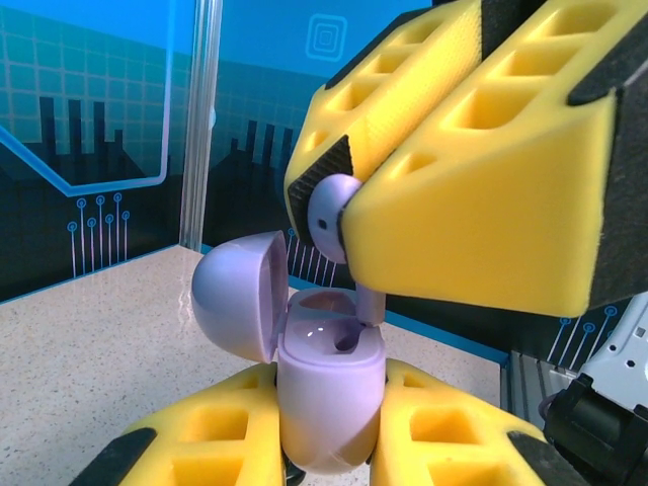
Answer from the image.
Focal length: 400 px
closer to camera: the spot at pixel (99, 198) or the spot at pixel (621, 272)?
spot at pixel (621, 272)

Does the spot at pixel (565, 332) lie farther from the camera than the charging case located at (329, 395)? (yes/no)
yes

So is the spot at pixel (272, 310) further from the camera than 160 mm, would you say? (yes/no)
no

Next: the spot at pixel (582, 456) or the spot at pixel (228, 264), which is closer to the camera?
spot at pixel (228, 264)

